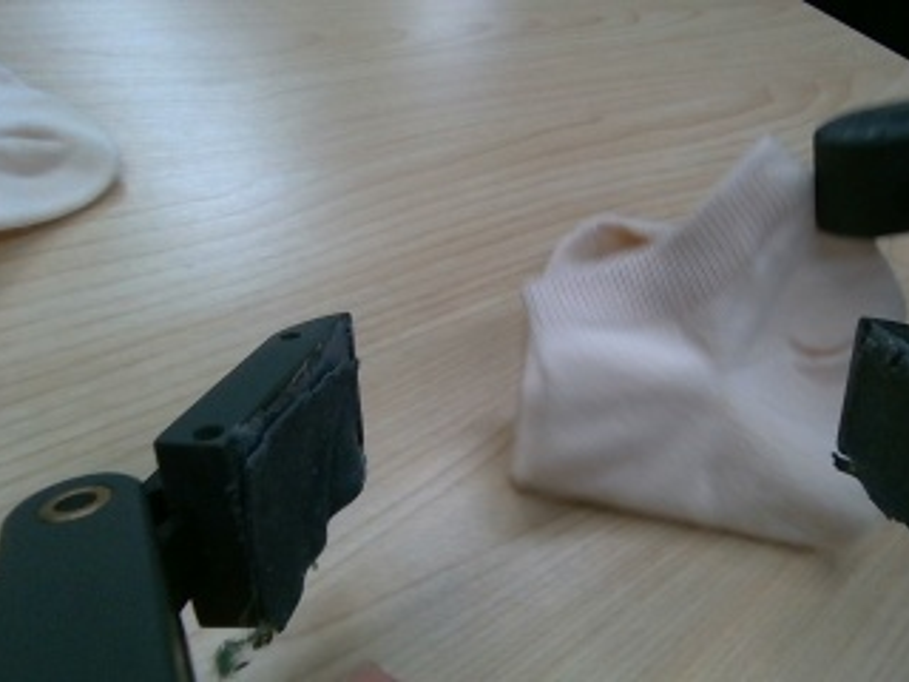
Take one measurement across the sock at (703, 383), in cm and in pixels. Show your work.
Real span ≈ 8.0 cm
Endpoints: (688, 521), (727, 176)
Span in pixels = sqrt((727 - 688)^2 + (521 - 176)^2) = 347 px
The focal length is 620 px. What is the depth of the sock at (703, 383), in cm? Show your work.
Depth = focal length * real span / span in pixels = 620 * 8.0 / 347 = 14.3 cm
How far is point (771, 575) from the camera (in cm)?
14.6
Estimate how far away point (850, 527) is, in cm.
14.7
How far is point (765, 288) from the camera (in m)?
0.140
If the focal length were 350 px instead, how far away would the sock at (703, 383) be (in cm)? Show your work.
Depth = focal length * real span / span in pixels = 350 * 8.0 / 347 = 8.1 cm
